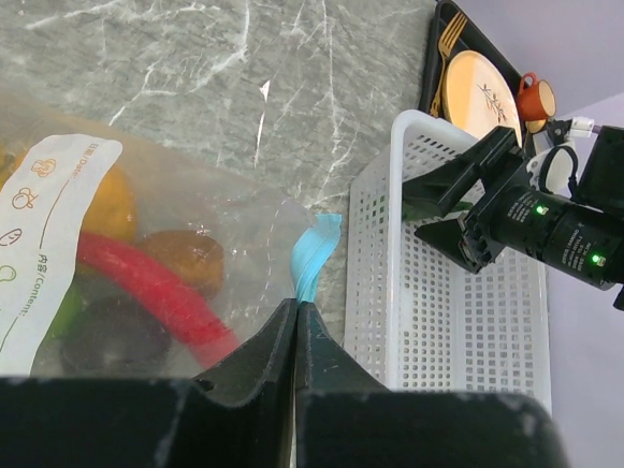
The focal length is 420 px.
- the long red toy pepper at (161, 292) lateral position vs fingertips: 3.8 inches left
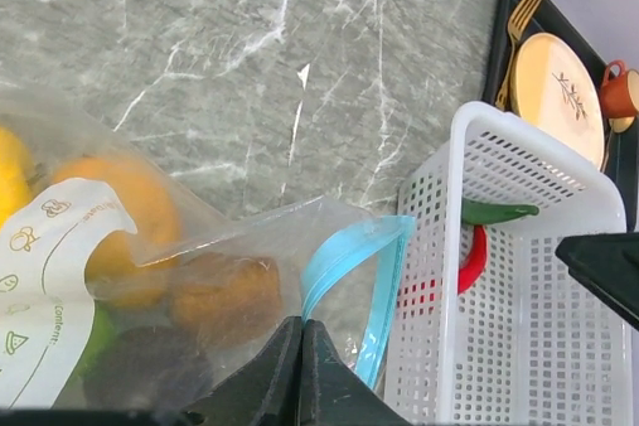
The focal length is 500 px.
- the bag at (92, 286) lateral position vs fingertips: 4.8 inches left
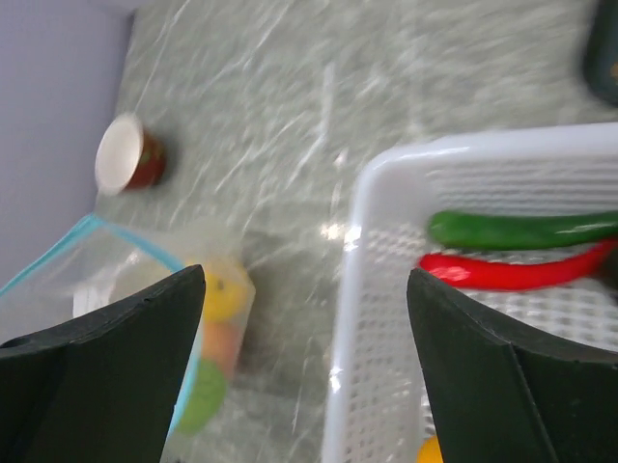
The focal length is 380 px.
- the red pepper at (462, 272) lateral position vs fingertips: 4.9 inches right
